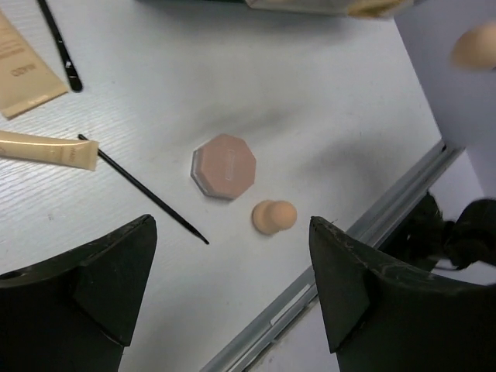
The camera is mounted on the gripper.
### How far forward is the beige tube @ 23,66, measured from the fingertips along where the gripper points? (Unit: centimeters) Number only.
15.2

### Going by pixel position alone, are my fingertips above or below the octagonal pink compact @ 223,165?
below

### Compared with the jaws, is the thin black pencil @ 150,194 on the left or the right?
left

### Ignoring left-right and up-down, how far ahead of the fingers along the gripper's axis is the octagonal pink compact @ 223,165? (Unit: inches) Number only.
5.4

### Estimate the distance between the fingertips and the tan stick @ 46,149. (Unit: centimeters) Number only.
19.0

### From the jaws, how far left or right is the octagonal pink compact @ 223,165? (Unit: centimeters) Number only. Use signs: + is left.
1.5

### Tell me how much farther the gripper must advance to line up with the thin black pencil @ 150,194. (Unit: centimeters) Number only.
10.2

